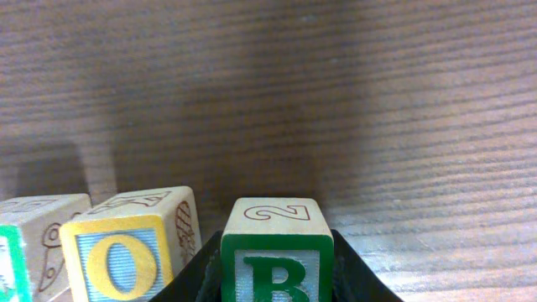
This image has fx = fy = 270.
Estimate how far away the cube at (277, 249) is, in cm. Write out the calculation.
Actual size ~ 3.0 cm
Edge pixels: (221, 249), (333, 249)
Size in pixels = 333 - 221 = 112 px
Distance from the camera = focal length * actual size / size in pixels = 270 * 3.0 / 112 = 7.2 cm
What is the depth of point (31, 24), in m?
0.096
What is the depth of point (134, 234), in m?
0.075
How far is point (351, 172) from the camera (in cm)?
10.4
